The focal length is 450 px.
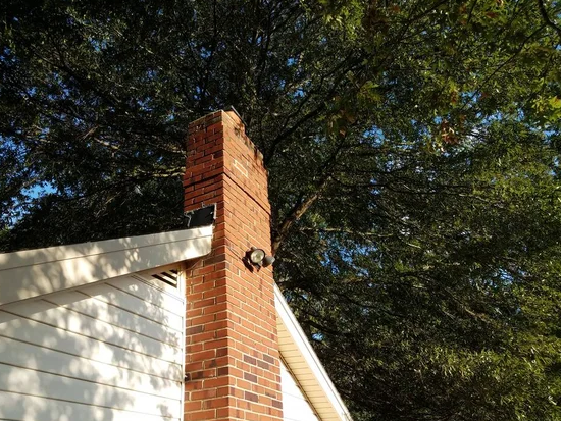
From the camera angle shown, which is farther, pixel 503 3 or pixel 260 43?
pixel 260 43

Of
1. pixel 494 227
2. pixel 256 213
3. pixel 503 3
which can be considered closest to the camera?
pixel 503 3

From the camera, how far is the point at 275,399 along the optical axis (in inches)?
163

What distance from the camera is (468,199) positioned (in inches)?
312

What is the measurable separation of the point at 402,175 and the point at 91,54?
5878 millimetres

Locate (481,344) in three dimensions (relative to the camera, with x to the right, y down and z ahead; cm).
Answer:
(355, 235, 801)

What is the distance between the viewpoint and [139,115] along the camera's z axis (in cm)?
821

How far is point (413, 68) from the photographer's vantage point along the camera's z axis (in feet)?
21.9

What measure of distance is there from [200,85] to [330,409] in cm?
589

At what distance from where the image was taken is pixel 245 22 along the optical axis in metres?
8.10

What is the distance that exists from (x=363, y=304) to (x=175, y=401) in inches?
261

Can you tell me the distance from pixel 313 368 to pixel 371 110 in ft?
11.6

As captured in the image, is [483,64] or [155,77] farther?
[155,77]

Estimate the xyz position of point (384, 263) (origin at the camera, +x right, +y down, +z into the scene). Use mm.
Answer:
(2398, 1230, 10529)

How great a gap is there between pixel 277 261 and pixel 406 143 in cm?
418

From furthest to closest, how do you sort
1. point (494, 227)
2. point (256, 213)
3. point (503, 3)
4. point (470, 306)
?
point (470, 306) → point (494, 227) → point (256, 213) → point (503, 3)

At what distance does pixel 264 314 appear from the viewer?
448 centimetres

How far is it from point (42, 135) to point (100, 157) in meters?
1.07

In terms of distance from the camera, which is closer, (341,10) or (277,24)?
(341,10)

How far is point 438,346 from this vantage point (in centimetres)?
778

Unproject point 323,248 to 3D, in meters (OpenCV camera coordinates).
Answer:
(1.10, 0.96, 11.51)

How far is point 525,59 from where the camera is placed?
12.9ft

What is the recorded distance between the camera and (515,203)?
24.1 ft
